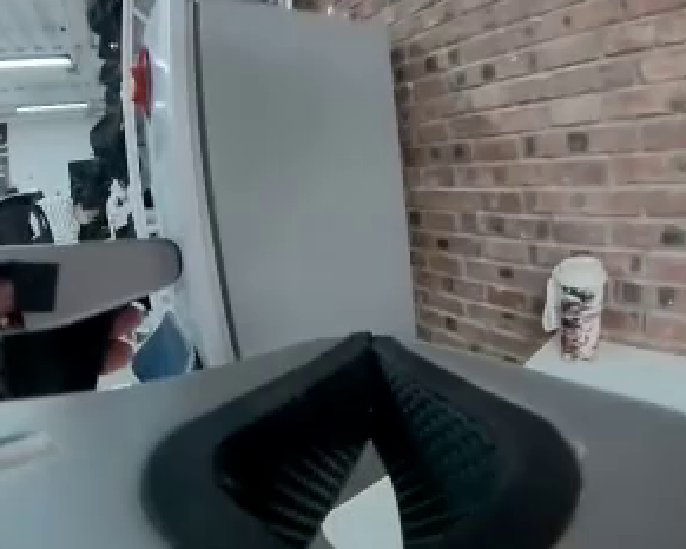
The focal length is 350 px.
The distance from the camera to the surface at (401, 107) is 86.5 centimeters.
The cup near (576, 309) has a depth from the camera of 54.9 centimeters.
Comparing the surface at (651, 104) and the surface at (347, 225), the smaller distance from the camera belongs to the surface at (651, 104).
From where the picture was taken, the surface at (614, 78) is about 44.2 centimeters away.
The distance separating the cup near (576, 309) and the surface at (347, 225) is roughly 48.4 centimeters.
